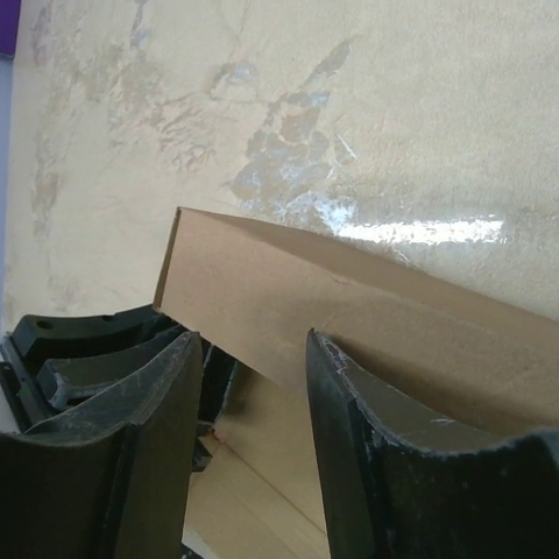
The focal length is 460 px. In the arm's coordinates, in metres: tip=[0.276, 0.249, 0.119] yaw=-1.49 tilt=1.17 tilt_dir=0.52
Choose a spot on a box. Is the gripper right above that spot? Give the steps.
Box: at (246, 282)
Going straight down, the gripper lands at: (282, 341)
Offset right in the picture ≈ -0.014 m
Offset up in the picture ≈ 0.021 m
Picture right, in the arm's axes = (cos(yaw), sin(yaw)) = (cos(-1.49), sin(-1.49)) = (0.081, -0.997)
Picture up, in the arm's axes = (-sin(yaw), cos(yaw)) = (0.997, 0.081)
Move = offset right × picture right + offset up × picture up = -0.014 × (0.081, -0.997) + 0.021 × (0.997, 0.081) = (0.020, 0.016) m
Target = tip + move = (0.276, 0.249) + (0.020, 0.016) = (0.296, 0.265) m
Distance to move = √(0.020² + 0.016²) = 0.026 m
Lined up (within 0.02 m)? 0.026 ≥ 0.02, so no
